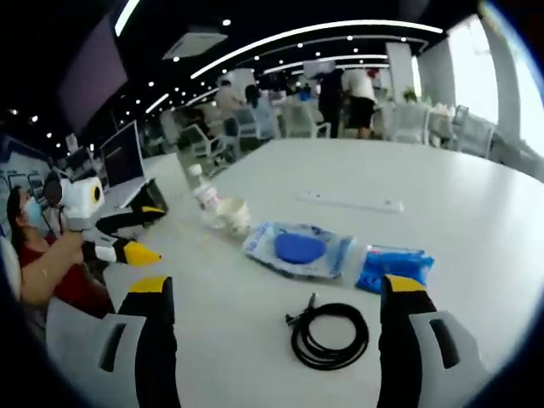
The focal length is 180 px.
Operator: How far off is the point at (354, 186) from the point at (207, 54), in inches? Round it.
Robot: 186 inches
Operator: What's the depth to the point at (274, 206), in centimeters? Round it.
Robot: 50 centimeters
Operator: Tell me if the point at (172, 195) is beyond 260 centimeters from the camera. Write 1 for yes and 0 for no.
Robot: 0
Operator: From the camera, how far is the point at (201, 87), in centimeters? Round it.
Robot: 436 centimeters
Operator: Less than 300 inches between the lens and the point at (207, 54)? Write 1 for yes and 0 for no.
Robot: 1
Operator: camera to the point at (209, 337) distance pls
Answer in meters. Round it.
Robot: 0.22 meters
